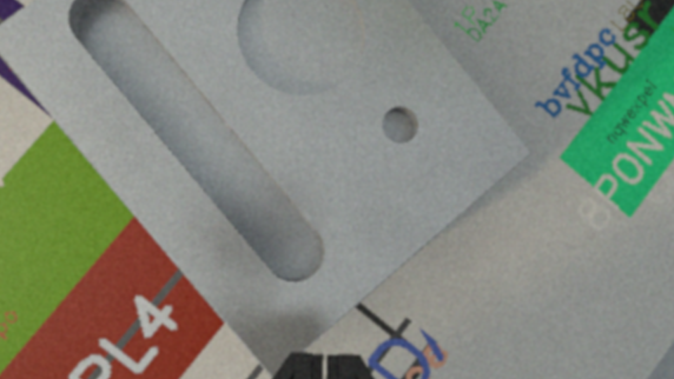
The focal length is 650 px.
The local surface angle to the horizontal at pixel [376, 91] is 0 deg.
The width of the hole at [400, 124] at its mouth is 1.0 cm.
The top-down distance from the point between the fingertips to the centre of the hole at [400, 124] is 6.2 cm.
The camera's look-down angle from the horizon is 82 deg.
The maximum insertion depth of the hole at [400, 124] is 0.8 cm.
